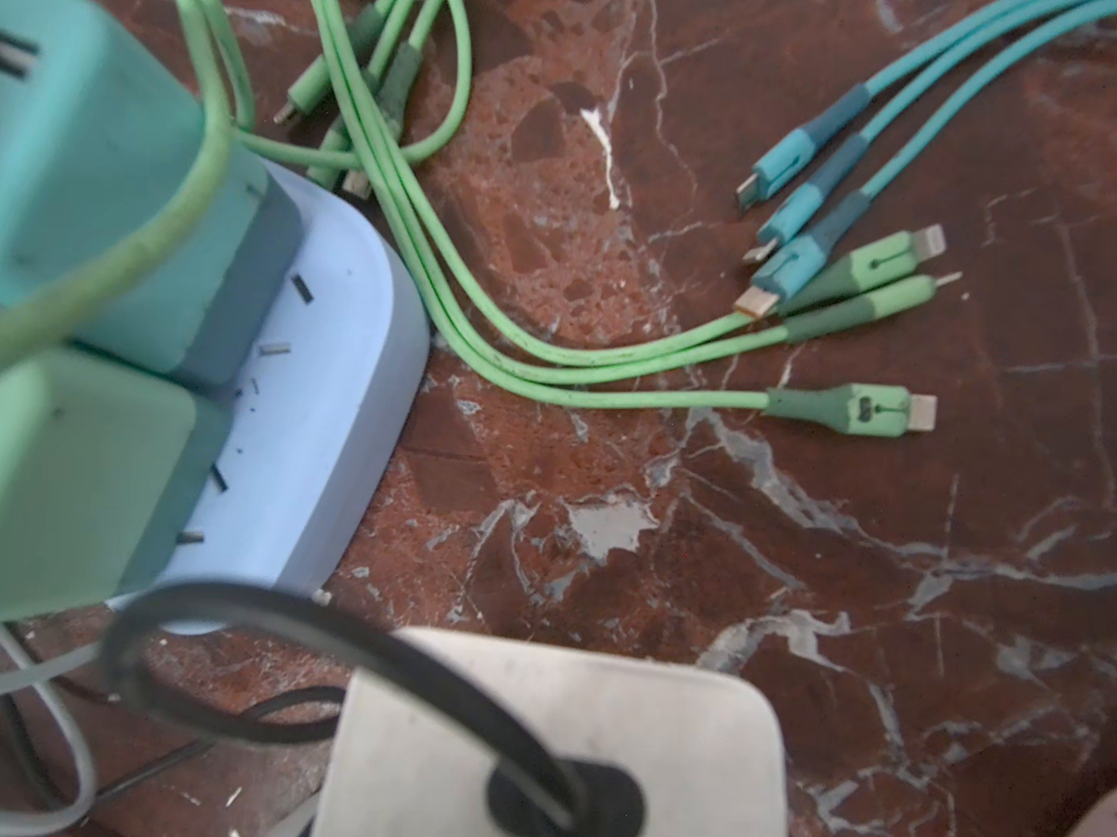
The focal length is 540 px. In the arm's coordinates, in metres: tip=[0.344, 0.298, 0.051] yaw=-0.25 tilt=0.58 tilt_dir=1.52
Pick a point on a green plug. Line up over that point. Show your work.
Green plug: pixel (874, 410)
Where the gripper would land: (529, 784)
Error right in the image ≈ 0.077 m
Error up in the image ≈ 0.067 m
Image right, in the arm's axes = (cos(yaw), sin(yaw)) = (cos(-0.25), sin(-0.25)) = (0.969, -0.247)
Image up, in the arm's axes = (-sin(yaw), cos(yaw)) = (0.247, 0.969)
Move = error right × image right + error up × image up = 0.077 × (0.969, -0.247) + 0.067 × (0.247, 0.969) = (0.091, 0.046) m
Target = tip + move = (0.344, 0.298) + (0.091, 0.046) = (0.435, 0.344) m
Distance to move = √(0.091² + 0.046²) = 0.102 m
Already lined up (within 0.02 m)? 0.102 ≥ 0.02, so no
